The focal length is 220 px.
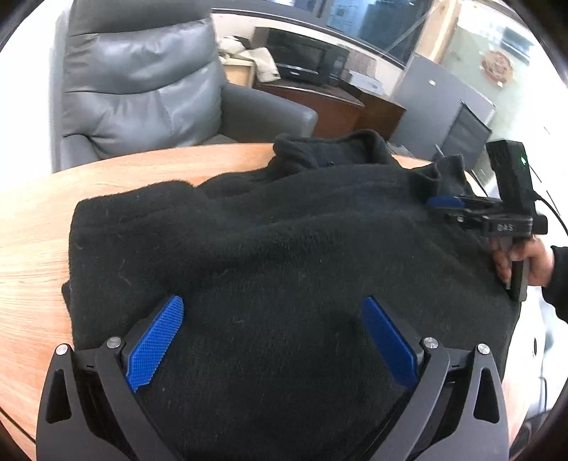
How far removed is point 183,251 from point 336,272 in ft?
0.317

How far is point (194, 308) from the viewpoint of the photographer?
0.385 ft

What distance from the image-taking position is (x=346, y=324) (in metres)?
0.121

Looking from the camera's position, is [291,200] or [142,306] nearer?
[142,306]

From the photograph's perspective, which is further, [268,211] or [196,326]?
[268,211]

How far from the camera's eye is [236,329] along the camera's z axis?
112 millimetres

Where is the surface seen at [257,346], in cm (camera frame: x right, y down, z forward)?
(-1.1, 6.1, 10.7)

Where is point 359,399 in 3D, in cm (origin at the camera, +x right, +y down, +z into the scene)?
(4.7, 9.6, 9.3)

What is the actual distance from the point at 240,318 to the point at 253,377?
34 millimetres

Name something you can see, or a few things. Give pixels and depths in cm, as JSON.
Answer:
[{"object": "sweater", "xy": [284, 270], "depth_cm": 13.5}]

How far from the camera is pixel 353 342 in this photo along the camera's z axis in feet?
0.378

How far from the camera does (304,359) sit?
10.7cm

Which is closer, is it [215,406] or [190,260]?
[215,406]

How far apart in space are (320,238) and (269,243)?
3.4 centimetres

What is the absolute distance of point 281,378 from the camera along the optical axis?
0.100 metres

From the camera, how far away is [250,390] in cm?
9.4

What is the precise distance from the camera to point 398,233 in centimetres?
16.5

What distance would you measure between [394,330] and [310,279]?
6.5cm
